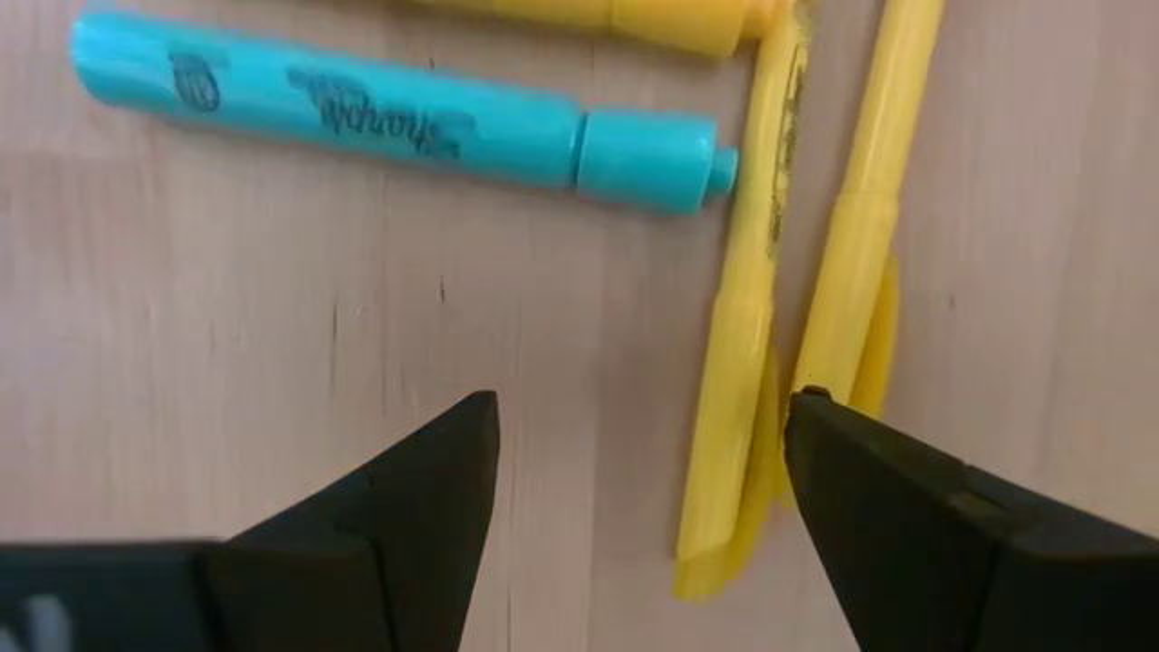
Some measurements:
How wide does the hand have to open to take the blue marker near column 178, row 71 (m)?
Around 0.016 meters across.
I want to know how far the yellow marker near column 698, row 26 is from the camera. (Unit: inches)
It's about 4.1 inches away.
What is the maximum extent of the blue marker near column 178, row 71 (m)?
I make the blue marker near column 178, row 71 about 0.122 meters.
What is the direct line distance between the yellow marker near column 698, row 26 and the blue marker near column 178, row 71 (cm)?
Close to 9.4 centimeters.
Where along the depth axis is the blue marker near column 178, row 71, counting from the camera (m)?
Roughly 0.103 meters from the viewpoint.
